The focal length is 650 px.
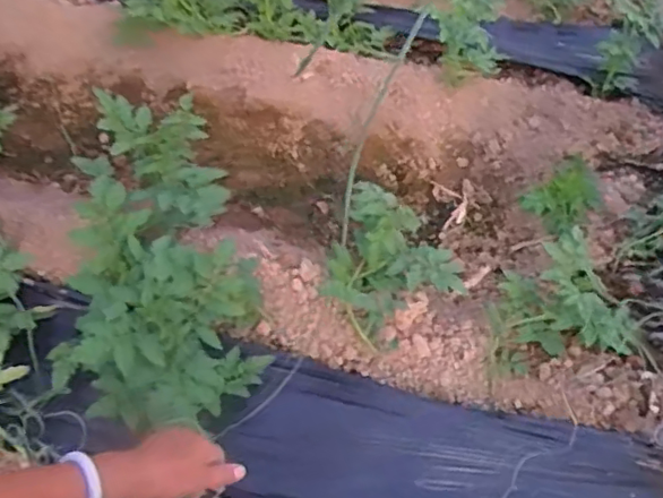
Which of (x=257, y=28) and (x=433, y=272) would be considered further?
(x=257, y=28)

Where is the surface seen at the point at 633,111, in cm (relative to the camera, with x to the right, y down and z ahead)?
(104.1, -47.4, 225.8)

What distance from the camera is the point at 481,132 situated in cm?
227.1

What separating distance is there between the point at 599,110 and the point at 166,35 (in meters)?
1.507

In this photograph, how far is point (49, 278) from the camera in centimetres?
164.6

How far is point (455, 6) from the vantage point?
2.109 m

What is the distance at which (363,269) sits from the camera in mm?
1748

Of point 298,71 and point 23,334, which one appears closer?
point 23,334

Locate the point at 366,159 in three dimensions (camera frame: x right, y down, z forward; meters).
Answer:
(0.121, -0.315, 2.288)

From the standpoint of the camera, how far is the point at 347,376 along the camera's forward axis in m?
1.584

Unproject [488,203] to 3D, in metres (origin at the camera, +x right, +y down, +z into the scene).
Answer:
(0.504, -0.147, 2.104)

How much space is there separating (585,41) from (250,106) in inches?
51.05

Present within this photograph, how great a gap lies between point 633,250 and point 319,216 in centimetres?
93.2

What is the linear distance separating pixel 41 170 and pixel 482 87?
1.517 metres

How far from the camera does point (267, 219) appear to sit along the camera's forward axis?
2083 mm

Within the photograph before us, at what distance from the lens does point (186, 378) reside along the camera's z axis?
4.314 ft

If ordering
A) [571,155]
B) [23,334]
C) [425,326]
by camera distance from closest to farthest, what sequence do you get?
[23,334] < [425,326] < [571,155]

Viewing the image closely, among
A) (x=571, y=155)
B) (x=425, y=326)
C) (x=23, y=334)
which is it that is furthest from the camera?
(x=571, y=155)

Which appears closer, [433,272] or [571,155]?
[433,272]

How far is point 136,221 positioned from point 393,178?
3.217 feet

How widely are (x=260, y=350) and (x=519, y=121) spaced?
49.93 inches

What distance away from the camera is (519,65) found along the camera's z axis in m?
2.402

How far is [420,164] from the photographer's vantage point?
2223 millimetres
